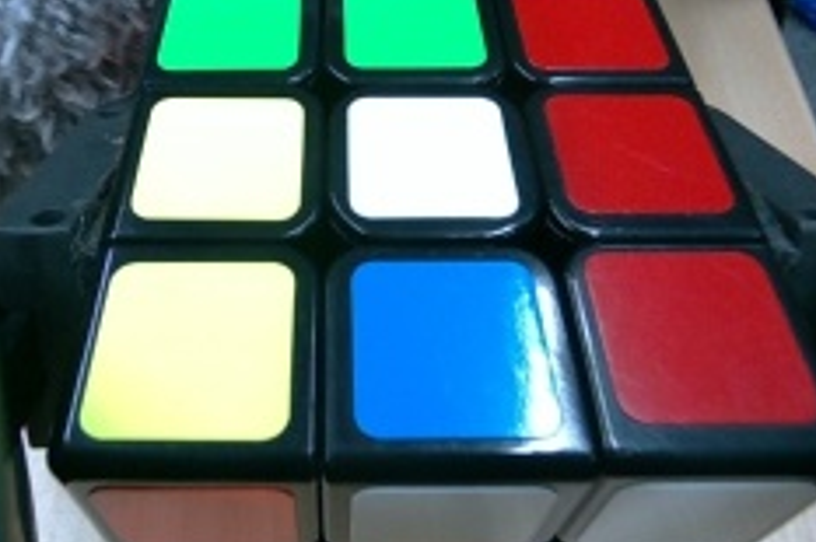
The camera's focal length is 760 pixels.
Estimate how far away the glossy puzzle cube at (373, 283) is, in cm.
6.4
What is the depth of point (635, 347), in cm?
5.9
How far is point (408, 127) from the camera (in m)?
0.075
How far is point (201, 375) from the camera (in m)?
0.058
